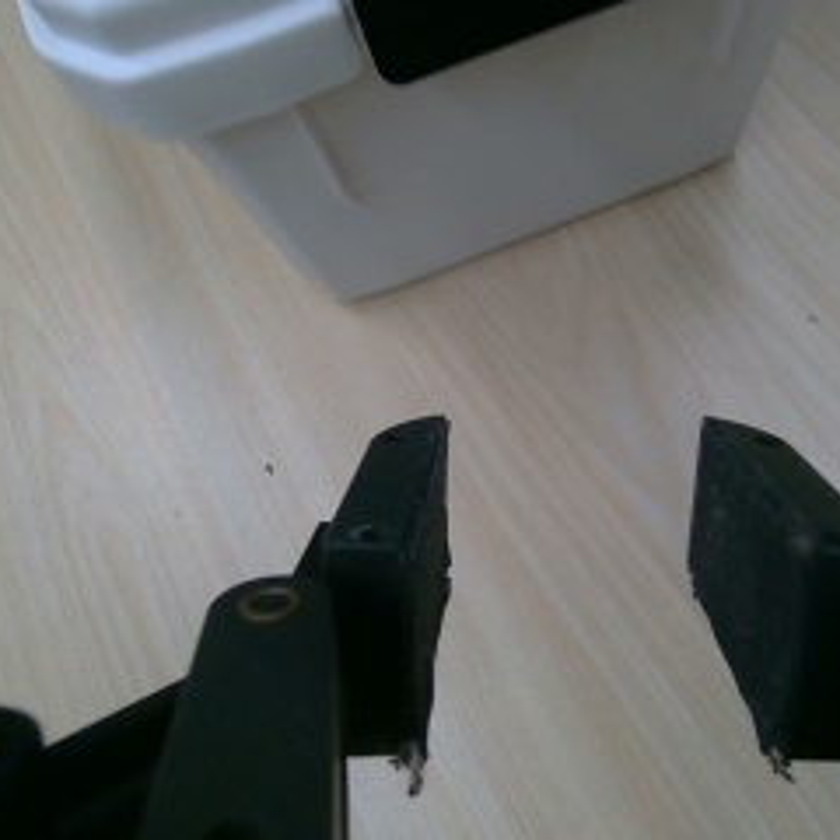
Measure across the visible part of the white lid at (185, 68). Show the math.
Physical size ≈ 5.4 cm
Edge pixels: (54, 68), (358, 68)
Size in the image = 358 − 54 = 304 px
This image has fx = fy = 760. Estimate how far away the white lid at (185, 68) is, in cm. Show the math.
Depth = focal length × physical size ÷ size in the image = 760 × 5.4 ÷ 304 = 13.5 cm
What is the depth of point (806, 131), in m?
0.266
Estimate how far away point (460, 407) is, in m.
0.254
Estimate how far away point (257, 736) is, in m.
0.054
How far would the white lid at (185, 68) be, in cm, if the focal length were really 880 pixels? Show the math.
Depth = focal length × physical size ÷ size in the image = 880 × 5.4 ÷ 304 = 15.6 cm
